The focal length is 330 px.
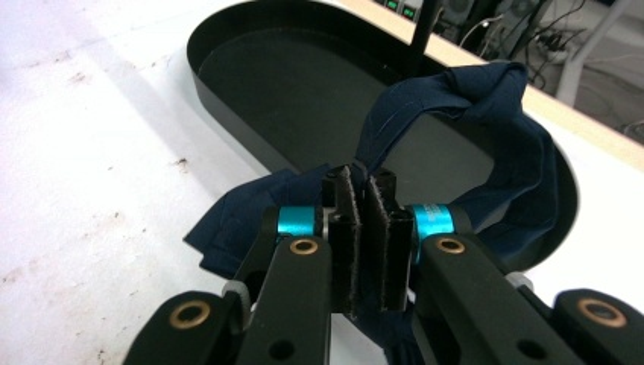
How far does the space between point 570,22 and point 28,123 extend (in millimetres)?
2204

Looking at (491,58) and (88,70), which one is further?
(491,58)

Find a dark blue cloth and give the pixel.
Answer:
(527, 151)

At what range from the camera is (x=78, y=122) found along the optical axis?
0.23 metres

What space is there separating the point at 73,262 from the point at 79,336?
4.0cm

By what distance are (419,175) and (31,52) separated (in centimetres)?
33.2

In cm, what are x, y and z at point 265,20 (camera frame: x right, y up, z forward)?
(-5.2, 15.2, 30.6)

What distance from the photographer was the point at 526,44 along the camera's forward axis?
1.55 meters

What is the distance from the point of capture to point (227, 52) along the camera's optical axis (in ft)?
0.96

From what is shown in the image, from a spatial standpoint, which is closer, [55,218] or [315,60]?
[55,218]

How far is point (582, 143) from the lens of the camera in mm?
263

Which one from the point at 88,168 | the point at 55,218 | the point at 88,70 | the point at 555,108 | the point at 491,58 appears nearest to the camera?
the point at 55,218

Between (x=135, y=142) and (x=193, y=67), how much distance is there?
0.231 ft

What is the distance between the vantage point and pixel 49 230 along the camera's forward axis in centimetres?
18.1

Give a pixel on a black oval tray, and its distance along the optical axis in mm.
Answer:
[230, 92], 260 mm

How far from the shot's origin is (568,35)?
1586 millimetres

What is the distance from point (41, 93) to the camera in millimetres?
247

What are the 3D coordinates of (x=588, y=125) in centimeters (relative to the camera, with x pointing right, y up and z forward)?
(24.6, 5.3, 30.1)

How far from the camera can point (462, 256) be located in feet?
0.21
